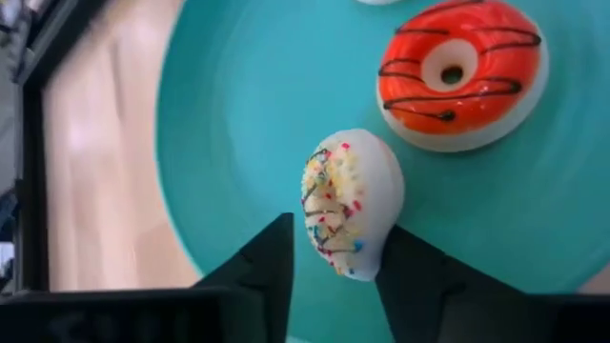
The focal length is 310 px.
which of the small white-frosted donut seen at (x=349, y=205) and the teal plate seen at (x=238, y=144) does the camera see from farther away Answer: The teal plate.
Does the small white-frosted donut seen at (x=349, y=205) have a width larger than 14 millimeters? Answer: Yes.
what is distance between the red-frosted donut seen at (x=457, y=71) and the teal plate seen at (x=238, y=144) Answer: Approximately 0.108 meters.
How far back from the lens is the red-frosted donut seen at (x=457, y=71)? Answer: Approximately 0.101 meters.
